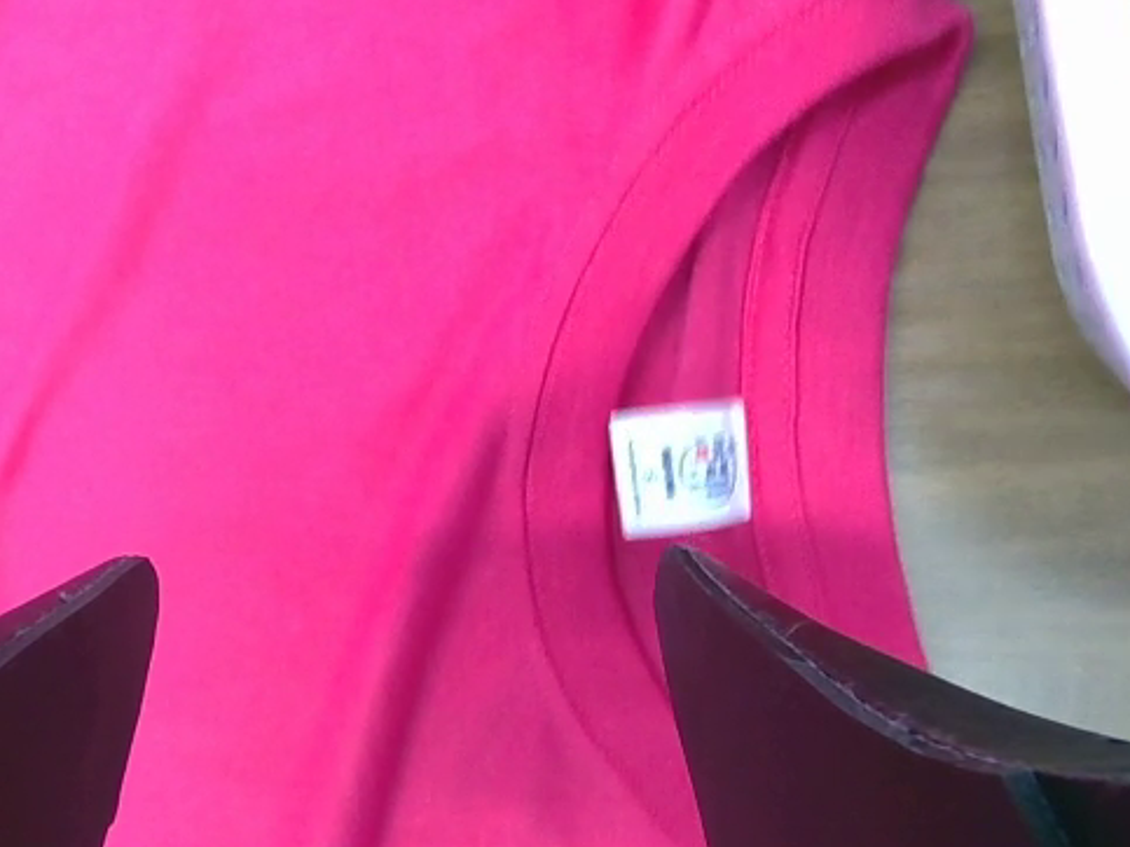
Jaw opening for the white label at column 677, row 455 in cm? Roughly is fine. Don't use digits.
Three centimetres
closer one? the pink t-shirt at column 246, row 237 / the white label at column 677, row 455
The white label
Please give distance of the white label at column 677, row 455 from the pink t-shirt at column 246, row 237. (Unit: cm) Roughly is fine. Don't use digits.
Twelve centimetres
